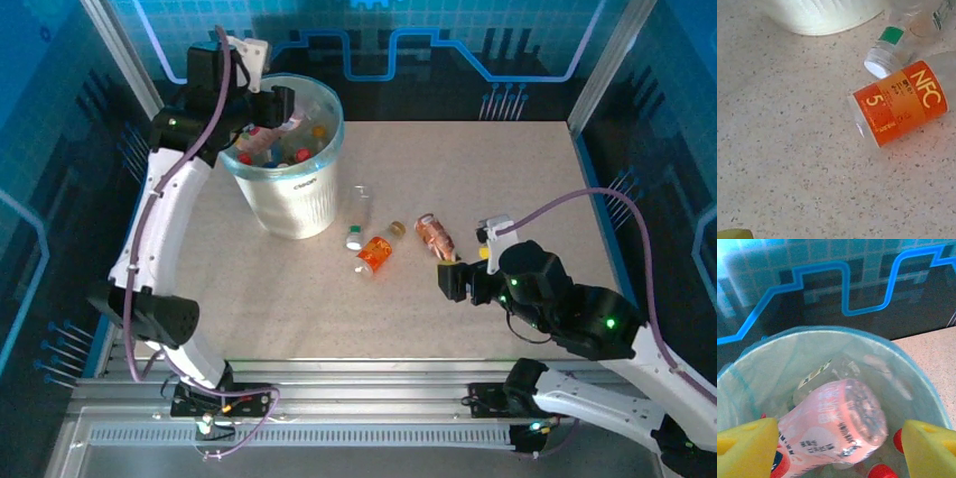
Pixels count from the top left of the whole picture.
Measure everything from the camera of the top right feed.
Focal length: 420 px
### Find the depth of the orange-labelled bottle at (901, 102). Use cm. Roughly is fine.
Close to 38 centimeters.

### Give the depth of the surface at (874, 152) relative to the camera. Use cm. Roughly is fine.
43 centimeters or so.

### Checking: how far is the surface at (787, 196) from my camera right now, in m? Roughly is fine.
The camera is 0.45 meters from the surface at (787, 196).

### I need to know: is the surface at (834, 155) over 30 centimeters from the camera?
Yes.

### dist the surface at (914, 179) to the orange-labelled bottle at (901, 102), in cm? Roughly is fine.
Looks like 8 centimeters.

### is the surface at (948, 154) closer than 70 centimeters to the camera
Yes.

